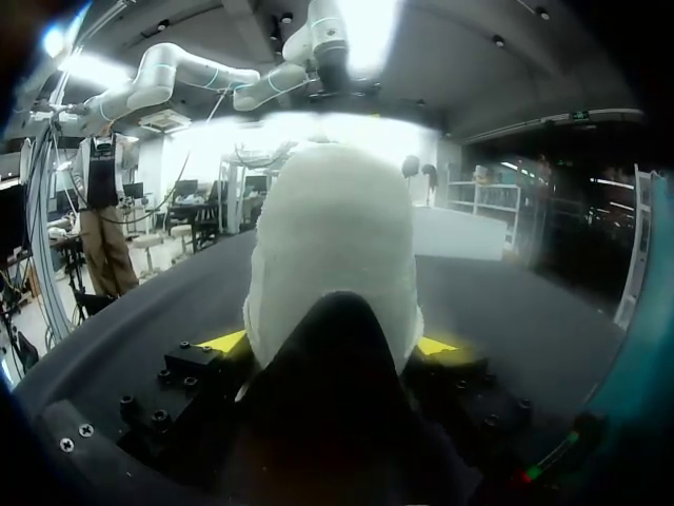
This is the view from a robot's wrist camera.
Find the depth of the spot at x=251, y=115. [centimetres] 377.8 cm.
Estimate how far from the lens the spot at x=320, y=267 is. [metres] 0.070 m.
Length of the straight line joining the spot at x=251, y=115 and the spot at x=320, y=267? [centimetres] 500.7 cm.
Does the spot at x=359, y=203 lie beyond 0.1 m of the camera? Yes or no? No.
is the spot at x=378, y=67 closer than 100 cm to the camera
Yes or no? No.
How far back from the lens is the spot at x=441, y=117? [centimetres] 388.5 cm.
